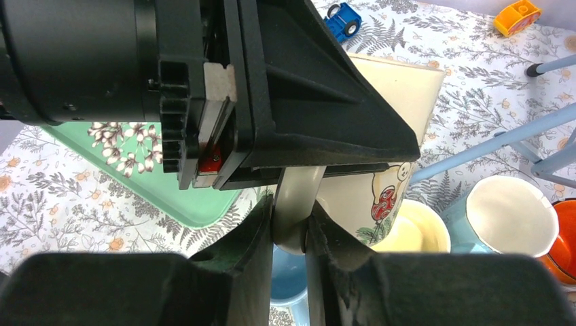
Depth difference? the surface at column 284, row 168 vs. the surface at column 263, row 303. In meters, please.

0.024 metres.

